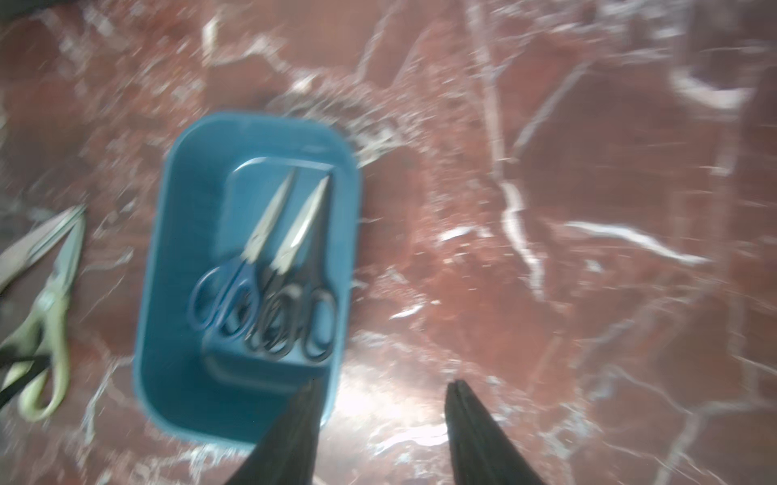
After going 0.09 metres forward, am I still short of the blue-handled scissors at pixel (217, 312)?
yes
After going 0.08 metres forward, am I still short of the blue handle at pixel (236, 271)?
yes
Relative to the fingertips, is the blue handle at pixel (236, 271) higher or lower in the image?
higher
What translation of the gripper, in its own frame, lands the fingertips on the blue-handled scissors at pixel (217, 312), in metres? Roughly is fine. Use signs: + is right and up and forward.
-0.15, -0.08, 0.13
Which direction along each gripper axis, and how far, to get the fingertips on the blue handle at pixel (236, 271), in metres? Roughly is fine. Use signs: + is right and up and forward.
-0.14, -0.05, 0.15
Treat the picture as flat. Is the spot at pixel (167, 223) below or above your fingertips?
above
